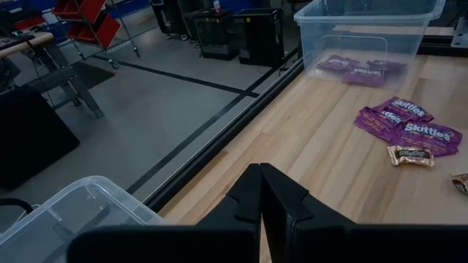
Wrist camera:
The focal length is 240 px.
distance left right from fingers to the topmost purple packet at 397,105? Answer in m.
Roughly 0.283 m right for the topmost purple packet at 397,105.

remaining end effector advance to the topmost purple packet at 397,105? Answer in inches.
Close to 12.7 in.

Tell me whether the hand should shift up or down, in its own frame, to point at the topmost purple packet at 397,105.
In the end effector's frame, pointing straight at the topmost purple packet at 397,105 requires the gripper to move down.

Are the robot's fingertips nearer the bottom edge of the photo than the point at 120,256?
No.

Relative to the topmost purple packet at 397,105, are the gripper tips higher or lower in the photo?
In the photo, the gripper tips appear lower than the topmost purple packet at 397,105.

